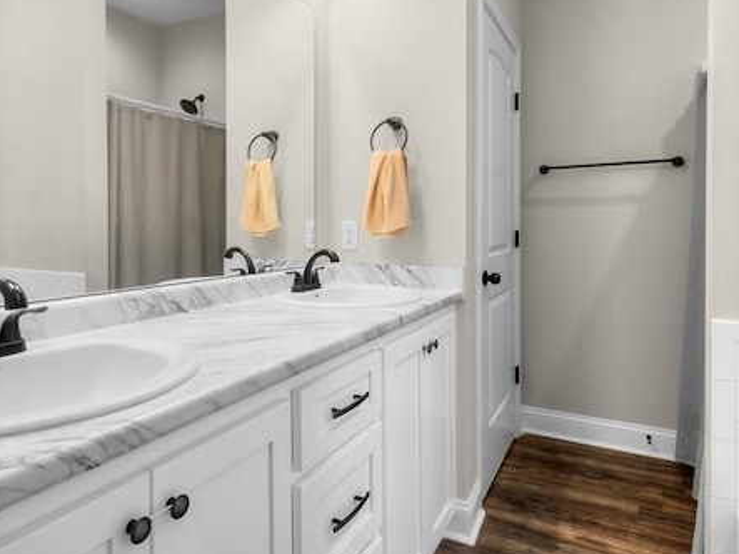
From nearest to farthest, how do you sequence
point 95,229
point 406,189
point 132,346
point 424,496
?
point 132,346, point 95,229, point 424,496, point 406,189

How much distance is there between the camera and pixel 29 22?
3.58ft

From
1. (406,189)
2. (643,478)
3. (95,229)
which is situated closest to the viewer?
(95,229)

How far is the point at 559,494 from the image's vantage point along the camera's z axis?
7.64 feet

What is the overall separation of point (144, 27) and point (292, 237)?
93 cm

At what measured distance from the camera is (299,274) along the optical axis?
2.03 metres

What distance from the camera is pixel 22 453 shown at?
564 millimetres

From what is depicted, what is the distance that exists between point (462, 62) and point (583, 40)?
1138mm

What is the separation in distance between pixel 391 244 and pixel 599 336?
133 cm

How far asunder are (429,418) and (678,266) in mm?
1609

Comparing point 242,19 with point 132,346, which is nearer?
point 132,346

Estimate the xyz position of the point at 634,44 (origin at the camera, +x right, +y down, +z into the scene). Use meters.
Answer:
(1.28, -1.13, 2.61)

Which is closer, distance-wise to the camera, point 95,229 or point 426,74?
point 95,229

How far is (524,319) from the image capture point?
9.69 feet

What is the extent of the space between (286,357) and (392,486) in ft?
2.23

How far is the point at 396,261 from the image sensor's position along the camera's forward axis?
215 centimetres

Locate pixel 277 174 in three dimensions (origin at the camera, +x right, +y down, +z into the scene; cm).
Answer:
(-36, -40, 203)

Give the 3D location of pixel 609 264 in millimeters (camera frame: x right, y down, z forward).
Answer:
(1199, -67, 2737)

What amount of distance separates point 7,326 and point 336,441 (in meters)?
0.69

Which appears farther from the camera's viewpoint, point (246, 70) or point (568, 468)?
point (568, 468)

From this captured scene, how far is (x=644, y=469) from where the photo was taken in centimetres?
257

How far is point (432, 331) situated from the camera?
5.77 ft

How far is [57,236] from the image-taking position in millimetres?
1209
